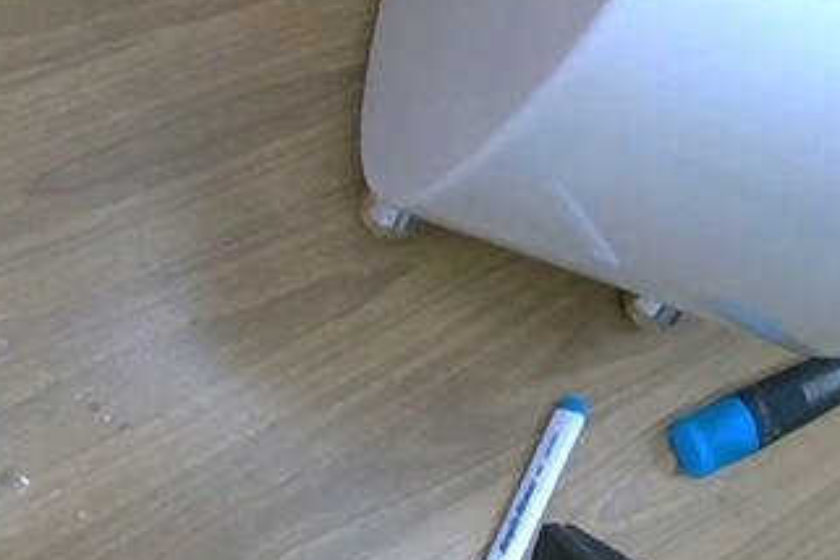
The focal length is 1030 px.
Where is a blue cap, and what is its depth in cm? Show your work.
Pixel: (715, 435)
Edges: (676, 456), (751, 419)
Span in the image = sqrt((751 - 676)^2 + (456 - 419)^2) = 84 px
Physical span ≈ 3.6 cm
Distance = focal length * physical span / span in the image = 1030 * 3.6 / 84 = 44.1 cm
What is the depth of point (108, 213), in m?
0.378
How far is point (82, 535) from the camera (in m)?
0.362
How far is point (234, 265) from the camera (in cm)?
39.0
